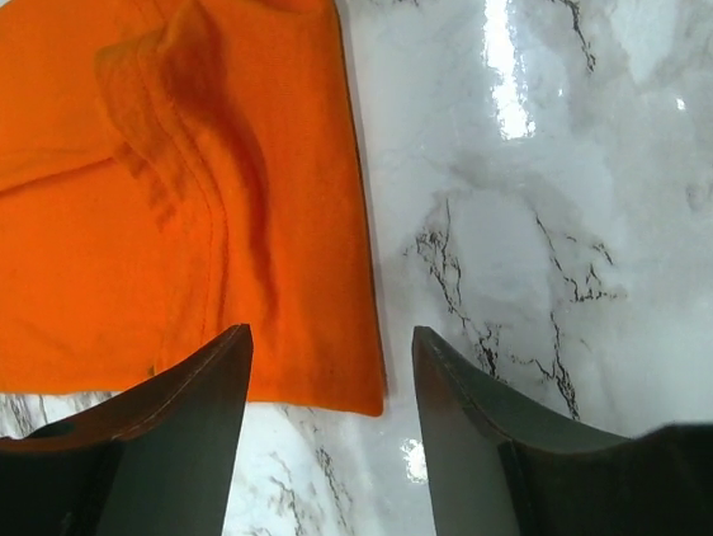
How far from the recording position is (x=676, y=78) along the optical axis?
4.86 inches

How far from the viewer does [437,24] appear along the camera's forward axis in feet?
0.497

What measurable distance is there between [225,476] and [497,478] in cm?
7.6

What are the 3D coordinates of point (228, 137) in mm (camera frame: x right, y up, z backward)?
(-44, 45, -170)

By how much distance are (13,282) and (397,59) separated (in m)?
0.256

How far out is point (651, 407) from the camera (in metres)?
0.134

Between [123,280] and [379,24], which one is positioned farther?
[123,280]

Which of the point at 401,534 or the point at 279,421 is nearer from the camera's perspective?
the point at 401,534

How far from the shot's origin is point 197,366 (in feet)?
0.355

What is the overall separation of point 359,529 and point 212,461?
10.3cm

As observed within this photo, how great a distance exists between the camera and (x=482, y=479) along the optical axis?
0.074 m

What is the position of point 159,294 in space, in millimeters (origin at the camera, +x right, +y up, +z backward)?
(-87, -12, -219)

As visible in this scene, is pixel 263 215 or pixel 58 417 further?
pixel 58 417

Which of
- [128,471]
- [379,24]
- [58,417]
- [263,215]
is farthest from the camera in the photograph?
[58,417]

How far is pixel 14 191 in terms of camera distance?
264mm

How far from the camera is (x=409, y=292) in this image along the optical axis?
0.166m

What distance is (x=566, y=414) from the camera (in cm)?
14.5

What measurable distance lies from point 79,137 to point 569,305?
225 millimetres

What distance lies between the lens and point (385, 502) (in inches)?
7.10

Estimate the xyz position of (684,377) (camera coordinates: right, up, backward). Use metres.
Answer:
(0.086, -0.029, -0.130)

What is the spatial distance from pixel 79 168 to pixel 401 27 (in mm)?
170

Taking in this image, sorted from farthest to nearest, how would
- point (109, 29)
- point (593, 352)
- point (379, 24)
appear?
point (109, 29) → point (379, 24) → point (593, 352)
